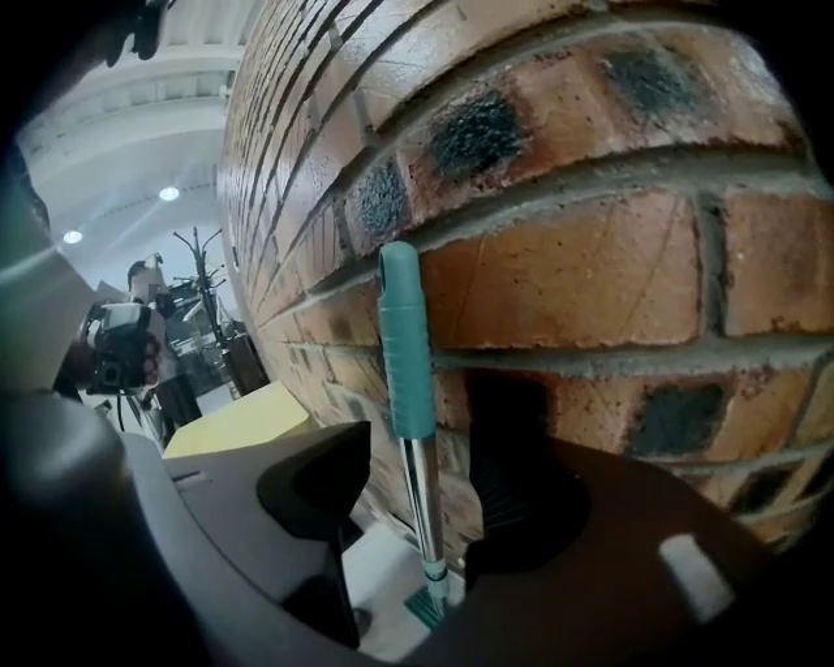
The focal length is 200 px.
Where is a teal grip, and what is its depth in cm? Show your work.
Position in the image: (404, 327)
Edge pixels: (382, 342), (427, 338)
Span in the image = √((427 - 382)² + (342 - 338)²) = 45 px
Real span ≈ 2.2 cm
Depth = focal length · real span / span in the image = 200 · 2.2 / 45 = 9.8 cm
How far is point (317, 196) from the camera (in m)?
0.130
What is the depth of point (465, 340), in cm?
9.2
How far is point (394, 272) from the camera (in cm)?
9.6
